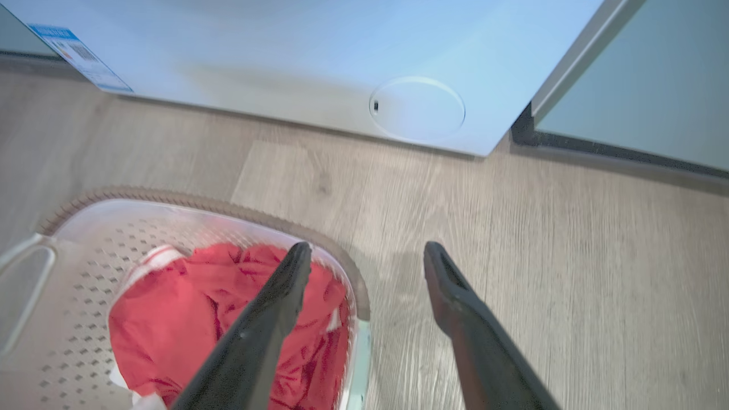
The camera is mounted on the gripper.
3D distance between the spot at pixel (146, 377) and the spot at pixel (380, 103): 374 millimetres
farthest of the spot at pixel (146, 377) and the spot at pixel (632, 383): the spot at pixel (632, 383)
the spot at pixel (258, 341) camera distance: 69 millimetres
